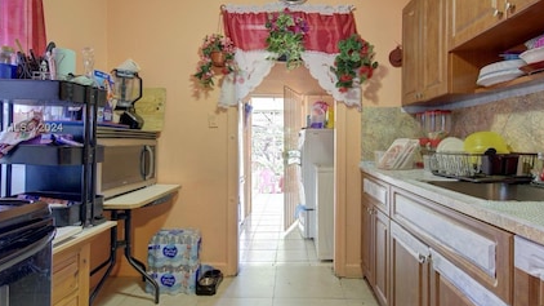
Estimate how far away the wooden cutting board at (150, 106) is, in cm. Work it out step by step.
Endpoints: (150, 86), (150, 130)
Actual span ≈ 34.4 cm
Span in the image = 130 - 86 = 44 px
Focal length ≈ 310 px
Depth = focal length * actual span / span in the image = 310 * 34.4 / 44 = 242.4 cm
